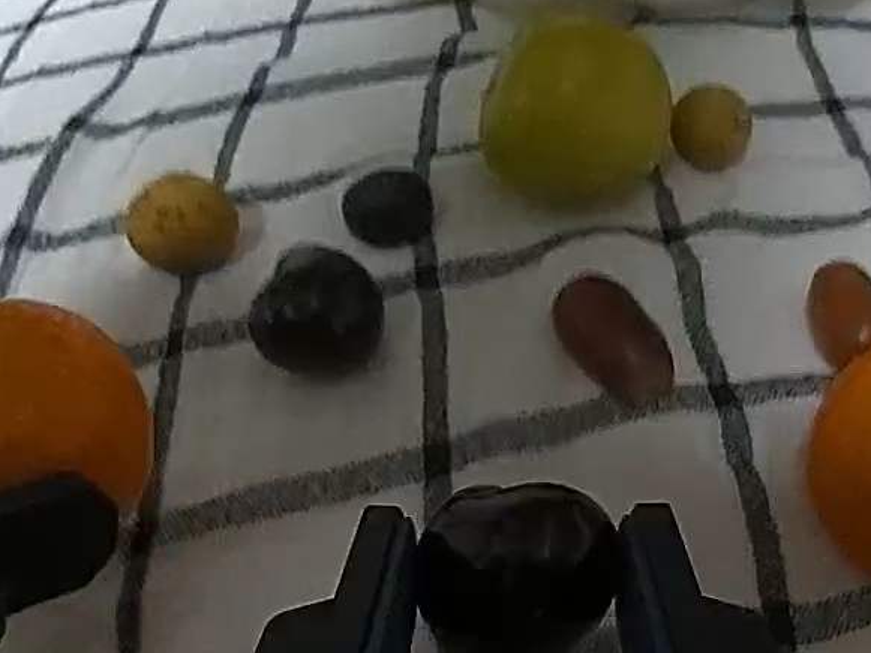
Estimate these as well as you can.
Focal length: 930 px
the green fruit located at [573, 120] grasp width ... 4.4 centimetres
